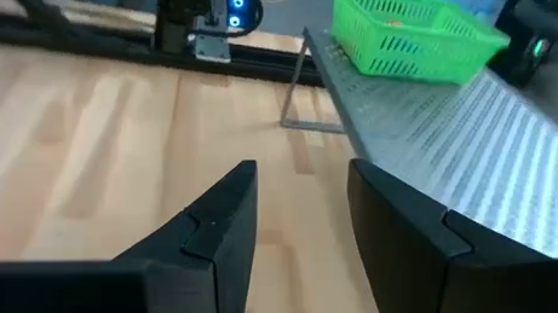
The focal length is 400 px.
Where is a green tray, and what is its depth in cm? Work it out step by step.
Pixel: (409, 36)
Edge pixels: (333, 24), (497, 50)
Apparent size = √((497 - 333)² + (50 - 24)²) = 166 px
True size ≈ 15.9 cm
Depth = focal length · true size / apparent size = 400 · 15.9 / 166 = 38.3 cm
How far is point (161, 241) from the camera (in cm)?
6.3
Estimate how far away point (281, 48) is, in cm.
70.4
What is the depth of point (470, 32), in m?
0.407
